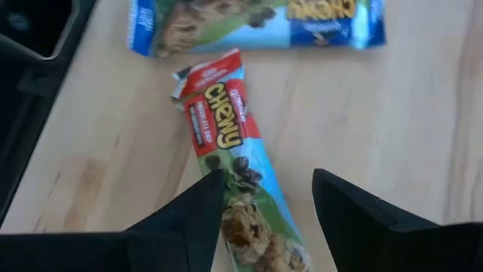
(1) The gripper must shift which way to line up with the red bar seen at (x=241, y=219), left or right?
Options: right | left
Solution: left
